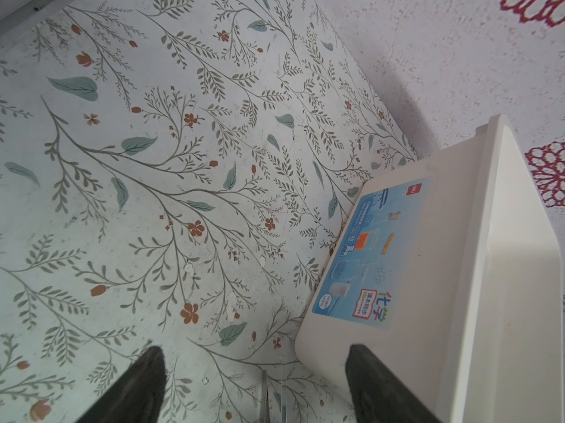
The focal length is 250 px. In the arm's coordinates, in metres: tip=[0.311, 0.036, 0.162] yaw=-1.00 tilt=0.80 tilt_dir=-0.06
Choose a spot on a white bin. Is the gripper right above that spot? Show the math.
White bin: at (465, 266)
Spot straight below the gripper: (166, 302)
Offset right in the image: about 0.169 m
Offset up in the image: about 0.030 m
Image right, in the arm's axes = (cos(yaw), sin(yaw)) = (cos(-1.00), sin(-1.00)) = (0.540, -0.841)
Image up, in the arm's axes = (-sin(yaw), cos(yaw)) = (0.841, 0.540)
Move = offset right * image right + offset up * image up = 0.169 * (0.540, -0.841) + 0.030 * (0.841, 0.540) = (0.116, -0.126) m
Target = tip + move = (0.311, 0.036) + (0.116, -0.126) = (0.427, -0.090) m
Length of the move = sqrt(0.116^2 + (-0.126)^2) = 0.171 m
Lined up (within 0.02 m)? 0.171 >= 0.02, so no
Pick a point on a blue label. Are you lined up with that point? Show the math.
Blue label: at (372, 254)
Spot straight below the gripper: (166, 302)
Offset right in the image: about 0.203 m
Offset up in the image: about 0.038 m
Image right, in the arm's axes = (cos(yaw), sin(yaw)) = (cos(-1.00), sin(-1.00)) = (0.540, -0.841)
Image up, in the arm's axes = (-sin(yaw), cos(yaw)) = (0.841, 0.540)
Move = offset right * image right + offset up * image up = 0.203 * (0.540, -0.841) + 0.038 * (0.841, 0.540) = (0.142, -0.150) m
Target = tip + move = (0.311, 0.036) + (0.142, -0.150) = (0.453, -0.114) m
Length of the move = sqrt(0.142^2 + (-0.150)^2) = 0.207 m
Lined up (within 0.02 m)? 0.207 >= 0.02, so no
